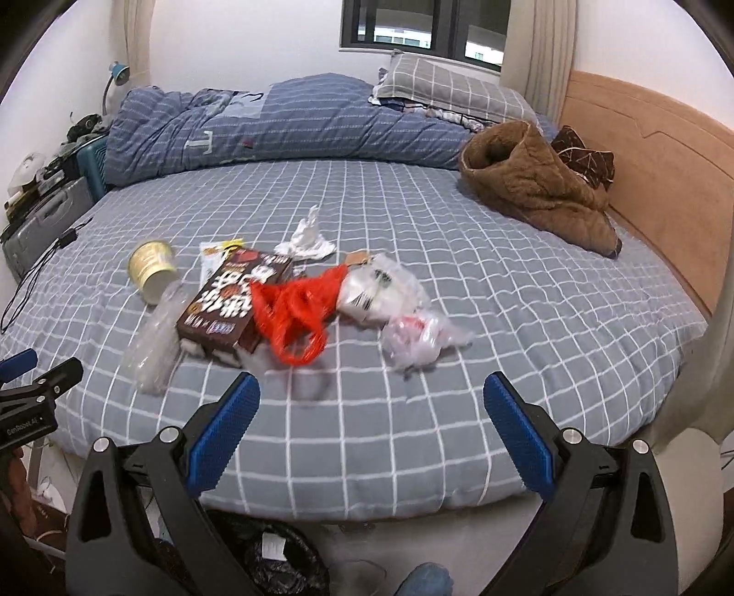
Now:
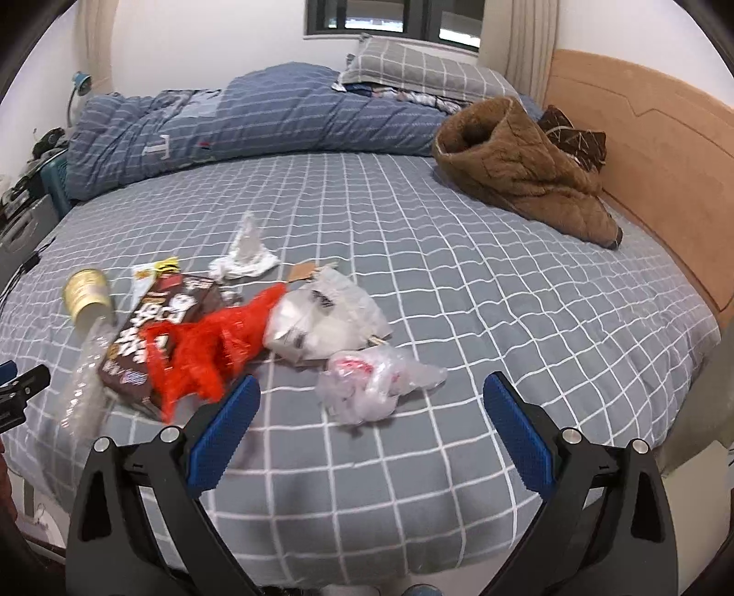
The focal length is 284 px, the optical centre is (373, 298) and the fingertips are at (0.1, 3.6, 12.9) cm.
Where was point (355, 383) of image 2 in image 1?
[410, 335]
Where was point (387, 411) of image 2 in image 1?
[434, 357]
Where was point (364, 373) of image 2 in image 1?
[417, 328]
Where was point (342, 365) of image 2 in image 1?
[402, 320]
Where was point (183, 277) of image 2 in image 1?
[258, 253]
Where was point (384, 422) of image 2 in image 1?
[428, 369]
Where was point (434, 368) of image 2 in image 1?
[466, 330]
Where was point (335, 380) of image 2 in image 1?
[396, 331]
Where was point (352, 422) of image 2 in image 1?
[408, 363]
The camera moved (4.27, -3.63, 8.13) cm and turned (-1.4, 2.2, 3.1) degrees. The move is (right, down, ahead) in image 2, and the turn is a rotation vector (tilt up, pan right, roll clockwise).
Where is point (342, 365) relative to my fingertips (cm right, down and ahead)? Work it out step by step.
Match in image 1: (402, 320)
Lens distortion: small
Corrected for the turn = (402, 320) rotated by (1.4, -2.2, -3.1) degrees = (392, 312)
Shift in y = 312 − 365 = -53 px
Pixels from centre = 312 − 298 = 14 px
Depth = (focal length × move down − pixels from centre × move ahead) ÷ shift = (284 × (-3.63) − 14 × 8.13) ÷ (-53) = (-1030.92 − 113.82) ÷ (-53) = -1144.74 ÷ (-53) = 21.6 cm
Right of the camera = (x − centre x) × depth ÷ focal length = (342 − 373) × 21.6 ÷ 284 = -2.4 cm
Down from the camera = (y − centre y) × depth ÷ focal length = (365 − 298) × 21.6 ÷ 284 = 5.1 cm
From the fingertips = (right, down, depth) − fingertips = (-2.4, 5.1, 21.6) − (0.1, 3.6, 12.9) = (-2.5, 1.5, 8.7) cm
Between the fingers? no
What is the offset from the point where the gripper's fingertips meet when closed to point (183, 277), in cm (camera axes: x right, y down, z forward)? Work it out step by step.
Match in image 1: (258, 253)
Lens distortion: too large to triangulate
Estimated depth ≈ 26.1 cm
Right of the camera ≈ -21.0 cm
Down from the camera ≈ -2.4 cm
From the fingertips = (right, down, depth) − fingertips = (-21.0, -2.4, 26.1) − (0.1, 3.6, 12.9) = (-21.1, -6.0, 13.2) cm
Between the fingers? no
